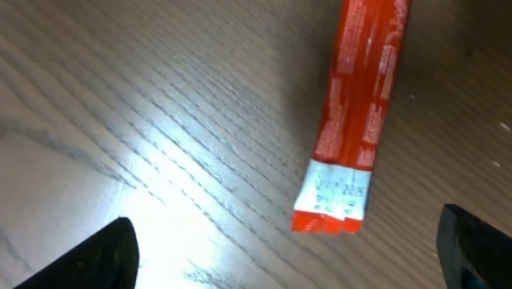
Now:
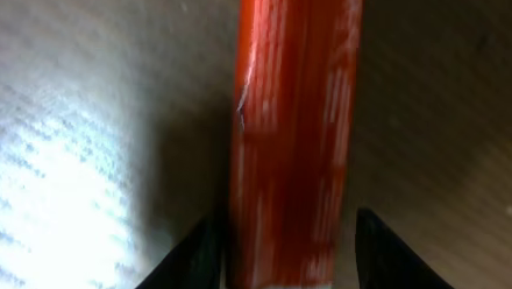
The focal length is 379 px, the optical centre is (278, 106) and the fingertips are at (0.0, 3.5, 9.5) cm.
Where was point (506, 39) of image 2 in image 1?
[488, 52]
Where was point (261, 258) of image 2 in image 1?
[335, 143]
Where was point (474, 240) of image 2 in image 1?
[470, 181]
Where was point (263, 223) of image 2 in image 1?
[339, 123]
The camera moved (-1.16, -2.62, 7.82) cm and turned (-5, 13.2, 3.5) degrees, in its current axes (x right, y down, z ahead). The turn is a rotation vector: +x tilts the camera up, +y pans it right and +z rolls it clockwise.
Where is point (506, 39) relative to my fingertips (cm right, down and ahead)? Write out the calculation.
Match in image 1: (488, 52)
Lens distortion: small
Without the rotation = (488, 52) rotated by (5, -13.2, -3.5) degrees = (383, 15)
Shift in x = 383 - 506 = -123 px
Pixels from centre = 383 - 278 = 105 px
Depth = (focal length · move right - pixels from centre · move ahead) / shift = (379 · (-1.16) - 105 · 7.82) / (-123) = (-439.64 - 821.1) / (-123) = -1260.74 / (-123) = 10.2 cm
Right of the camera = (x - centre x) · depth / focal length = (506 - 278) · 10.2 / 379 = 6.1 cm
Down from the camera = (y - centre y) · depth / focal length = (39 - 106) · 10.2 / 379 = -1.8 cm
Offset = (right, down, depth) - fingertips = (6.1, -1.8, 10.2) - (0.0, 3.5, 9.5) = (6.1, -5.3, 0.7) cm
Would closing now pinch that exact spot? no
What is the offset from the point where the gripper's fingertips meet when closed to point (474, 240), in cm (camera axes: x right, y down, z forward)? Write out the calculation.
Match in image 1: (470, 181)
Lens distortion: small
Without the rotation = (470, 181) rotated by (5, -13.2, -3.5) degrees = (371, 134)
Shift in y = 134 - 240 = -106 px
Pixels from centre = 134 - 106 = 28 px
Depth = (focal length · move down - pixels from centre · move ahead) / shift = (379 · (-2.62) - 28 · 7.82) / (-106) = (-992.98 - 218.96) / (-106) = -1211.94 / (-106) = 11.4 cm
Right of the camera = (x - centre x) · depth / focal length = (474 - 278) · 11.4 / 379 = 5.9 cm
Down from the camera = (y - centre y) · depth / focal length = (240 - 106) · 11.4 / 379 = 4.0 cm
Offset = (right, down, depth) - fingertips = (5.9, 4.0, 11.4) - (0.0, 3.5, 9.5) = (5.9, 0.5, 1.9) cm
Would closing now pinch that exact spot? no
